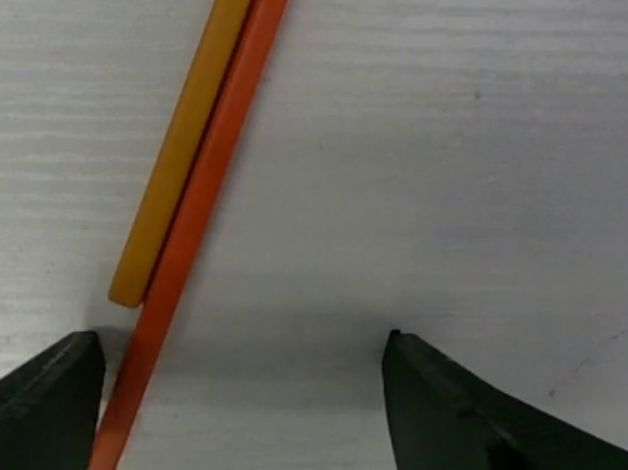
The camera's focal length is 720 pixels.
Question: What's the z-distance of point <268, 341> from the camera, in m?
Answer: 0.148 metres, roughly.

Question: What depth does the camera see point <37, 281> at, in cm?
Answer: Approximately 14.0 centimetres.

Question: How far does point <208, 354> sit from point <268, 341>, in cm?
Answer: 1.3 centimetres or so.

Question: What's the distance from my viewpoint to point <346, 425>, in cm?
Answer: 15.5 centimetres.

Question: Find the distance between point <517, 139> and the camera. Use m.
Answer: About 0.141 metres.

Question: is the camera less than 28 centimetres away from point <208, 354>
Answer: yes

